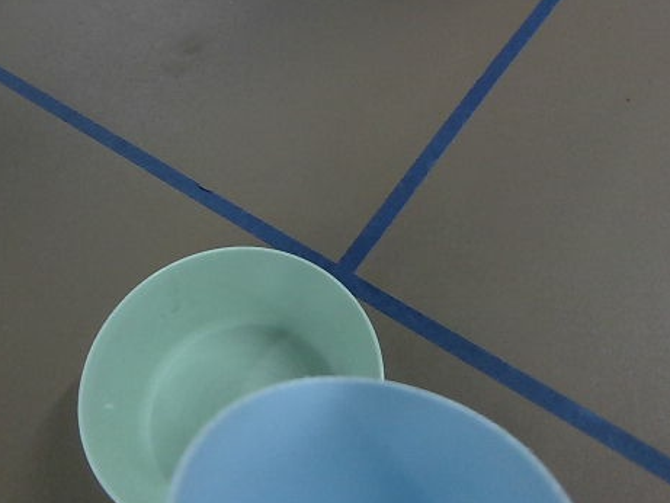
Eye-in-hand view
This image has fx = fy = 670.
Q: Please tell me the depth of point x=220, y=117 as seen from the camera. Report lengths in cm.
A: 39.8 centimetres
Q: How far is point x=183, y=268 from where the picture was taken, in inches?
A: 11.5 inches
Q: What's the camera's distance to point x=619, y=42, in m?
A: 0.413 metres
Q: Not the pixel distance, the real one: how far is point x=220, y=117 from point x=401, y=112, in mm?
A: 108 millimetres
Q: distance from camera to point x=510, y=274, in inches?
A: 13.1 inches
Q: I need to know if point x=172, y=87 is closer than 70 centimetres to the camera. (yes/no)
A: yes
